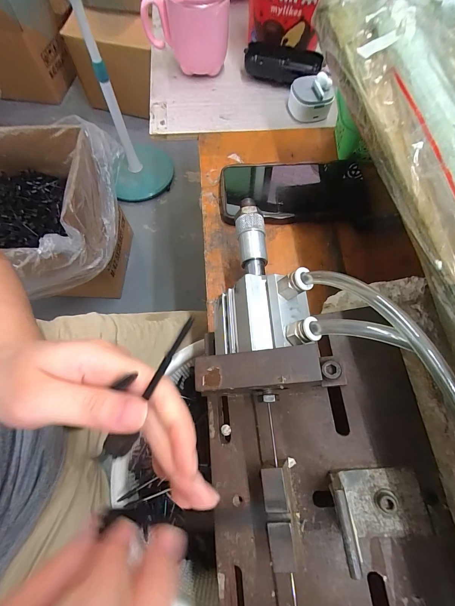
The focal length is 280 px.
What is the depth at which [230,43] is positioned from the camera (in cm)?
42.6

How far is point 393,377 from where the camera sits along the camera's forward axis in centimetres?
19.5

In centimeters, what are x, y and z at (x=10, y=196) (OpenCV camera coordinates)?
(-66.5, -32.6, 85.4)

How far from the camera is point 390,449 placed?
0.181 m

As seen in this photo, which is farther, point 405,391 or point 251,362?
point 405,391

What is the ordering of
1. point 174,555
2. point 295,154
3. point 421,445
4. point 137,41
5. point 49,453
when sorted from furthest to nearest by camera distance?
point 137,41, point 295,154, point 49,453, point 421,445, point 174,555

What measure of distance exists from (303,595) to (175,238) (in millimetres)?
1133

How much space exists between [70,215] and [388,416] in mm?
719

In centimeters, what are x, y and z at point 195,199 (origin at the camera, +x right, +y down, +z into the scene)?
(-13.5, -44.4, 119.1)

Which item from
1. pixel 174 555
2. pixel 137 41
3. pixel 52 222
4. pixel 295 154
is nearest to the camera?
pixel 174 555

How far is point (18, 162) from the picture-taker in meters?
0.863

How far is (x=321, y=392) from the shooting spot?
0.666ft

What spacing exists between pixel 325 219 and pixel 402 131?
14.0 centimetres

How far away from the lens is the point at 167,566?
0.369ft

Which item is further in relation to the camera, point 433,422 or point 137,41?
point 137,41

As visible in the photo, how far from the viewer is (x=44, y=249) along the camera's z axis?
0.615m

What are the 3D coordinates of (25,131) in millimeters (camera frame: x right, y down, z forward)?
(-548, -465, 754)

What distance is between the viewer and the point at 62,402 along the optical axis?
0.133m

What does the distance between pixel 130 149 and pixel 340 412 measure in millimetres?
1334

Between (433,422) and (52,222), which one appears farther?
(52,222)

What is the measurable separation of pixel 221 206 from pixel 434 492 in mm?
301

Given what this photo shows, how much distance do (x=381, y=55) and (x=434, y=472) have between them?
0.906ft

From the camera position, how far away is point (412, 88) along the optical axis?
0.561 ft
